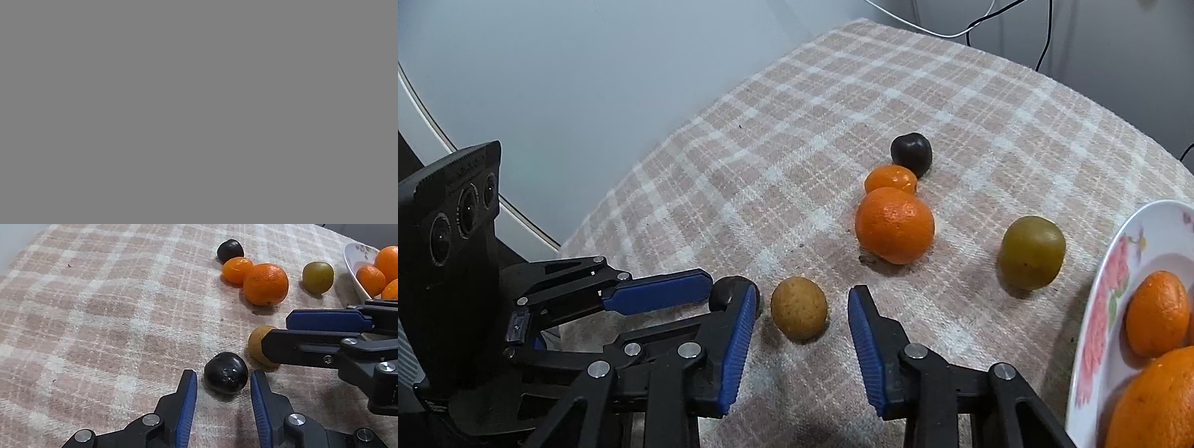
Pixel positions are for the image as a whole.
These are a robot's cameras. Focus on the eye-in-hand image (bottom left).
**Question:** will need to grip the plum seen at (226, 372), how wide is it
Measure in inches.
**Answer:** 1.0

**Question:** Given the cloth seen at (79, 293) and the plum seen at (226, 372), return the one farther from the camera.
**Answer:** cloth

